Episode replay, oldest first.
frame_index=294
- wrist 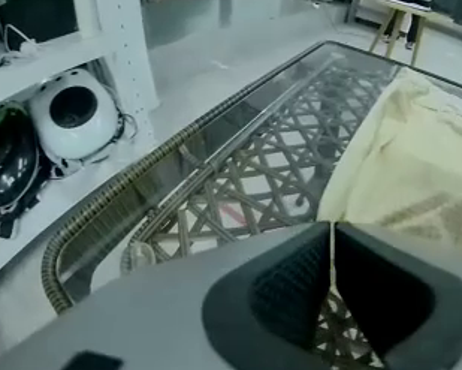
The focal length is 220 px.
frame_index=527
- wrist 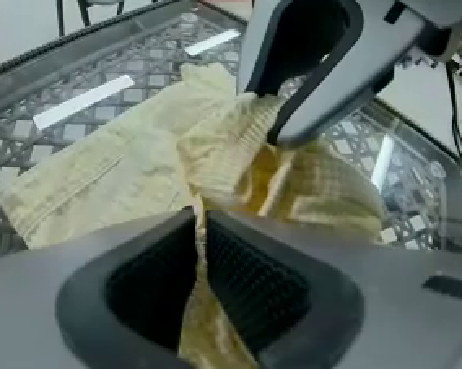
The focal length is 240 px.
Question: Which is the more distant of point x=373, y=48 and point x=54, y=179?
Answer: point x=54, y=179

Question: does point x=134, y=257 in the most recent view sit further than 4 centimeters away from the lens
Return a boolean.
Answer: true

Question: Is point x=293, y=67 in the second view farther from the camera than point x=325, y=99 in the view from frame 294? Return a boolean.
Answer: false

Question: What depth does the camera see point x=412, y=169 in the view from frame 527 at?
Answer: roughly 33.5 centimeters

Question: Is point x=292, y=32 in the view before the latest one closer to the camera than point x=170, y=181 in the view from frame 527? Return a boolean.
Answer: false

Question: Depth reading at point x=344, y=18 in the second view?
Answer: roughly 11.4 centimeters

